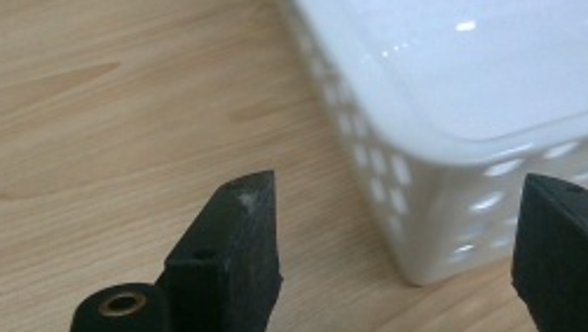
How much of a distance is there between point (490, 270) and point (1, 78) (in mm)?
220

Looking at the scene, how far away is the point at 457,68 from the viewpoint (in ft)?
0.721

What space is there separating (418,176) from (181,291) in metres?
0.064

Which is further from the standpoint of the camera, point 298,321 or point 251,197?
point 298,321

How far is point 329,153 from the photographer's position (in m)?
0.199

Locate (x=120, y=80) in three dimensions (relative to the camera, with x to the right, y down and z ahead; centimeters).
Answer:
(-7.4, -3.7, 23.3)

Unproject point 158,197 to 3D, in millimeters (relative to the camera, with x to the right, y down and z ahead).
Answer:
(-49, 12, 195)

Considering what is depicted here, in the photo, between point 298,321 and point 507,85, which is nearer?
point 298,321

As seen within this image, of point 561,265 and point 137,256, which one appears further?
point 137,256

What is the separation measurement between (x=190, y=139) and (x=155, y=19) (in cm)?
7.8

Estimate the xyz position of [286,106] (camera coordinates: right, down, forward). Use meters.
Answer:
(-0.002, -0.025, 0.216)

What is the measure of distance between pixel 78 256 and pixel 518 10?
219 mm

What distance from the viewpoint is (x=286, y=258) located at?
175 millimetres

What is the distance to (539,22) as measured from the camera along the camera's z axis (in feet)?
0.765

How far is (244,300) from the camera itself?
84 mm

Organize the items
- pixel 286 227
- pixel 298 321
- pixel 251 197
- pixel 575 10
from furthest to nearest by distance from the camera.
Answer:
pixel 575 10 → pixel 286 227 → pixel 298 321 → pixel 251 197

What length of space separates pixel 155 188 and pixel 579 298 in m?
0.156

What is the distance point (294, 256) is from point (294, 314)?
0.021 m

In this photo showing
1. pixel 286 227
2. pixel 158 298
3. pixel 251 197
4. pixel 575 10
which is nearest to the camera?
pixel 158 298

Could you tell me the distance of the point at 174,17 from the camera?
255 millimetres

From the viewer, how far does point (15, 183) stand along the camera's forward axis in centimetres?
20.5

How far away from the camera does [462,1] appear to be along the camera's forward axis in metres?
0.246

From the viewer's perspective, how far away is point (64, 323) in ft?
0.556
